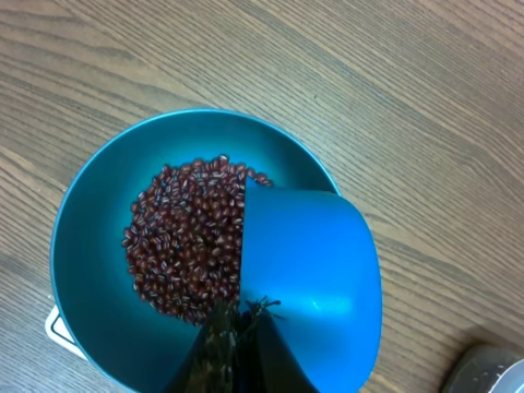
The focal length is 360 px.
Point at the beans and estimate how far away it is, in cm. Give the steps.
Pixel: (180, 251)
Opposite edges: (166, 314), (211, 161)
Apparent span = sqrt((211 - 166)^2 + (314 - 161)^2) = 159 px
Actual span: about 11.3 cm
Distance from the camera = focal length * actual span / apparent span = 360 * 11.3 / 159 = 25.6 cm
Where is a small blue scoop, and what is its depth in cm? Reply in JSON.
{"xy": [318, 272], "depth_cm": 11.0}
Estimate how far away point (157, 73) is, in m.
0.288
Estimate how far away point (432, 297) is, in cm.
31.4
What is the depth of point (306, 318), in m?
0.104
